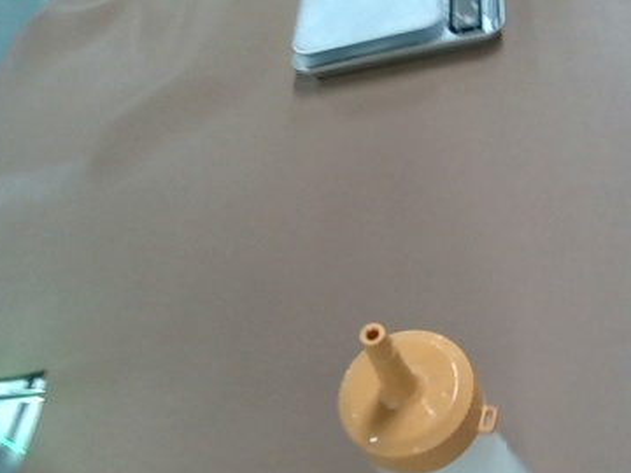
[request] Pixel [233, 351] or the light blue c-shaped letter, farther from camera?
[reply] not in this picture
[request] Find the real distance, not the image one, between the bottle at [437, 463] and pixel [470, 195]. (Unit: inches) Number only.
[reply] 11.9
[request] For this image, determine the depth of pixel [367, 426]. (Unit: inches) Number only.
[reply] 9.5
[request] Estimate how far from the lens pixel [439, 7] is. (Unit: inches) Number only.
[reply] 24.3
